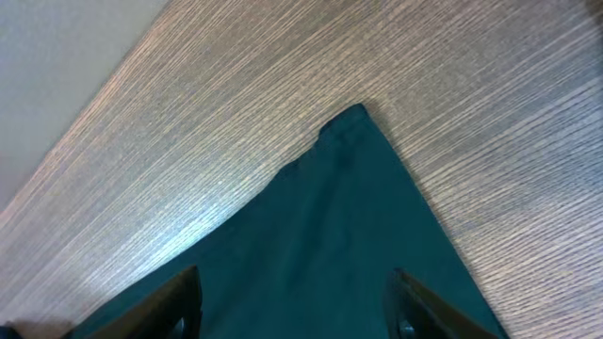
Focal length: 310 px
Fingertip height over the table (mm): 116
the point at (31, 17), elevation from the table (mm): 75
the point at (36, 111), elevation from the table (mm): 34
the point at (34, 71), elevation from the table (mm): 55
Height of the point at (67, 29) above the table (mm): 53
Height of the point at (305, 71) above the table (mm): 0
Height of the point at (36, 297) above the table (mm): 0
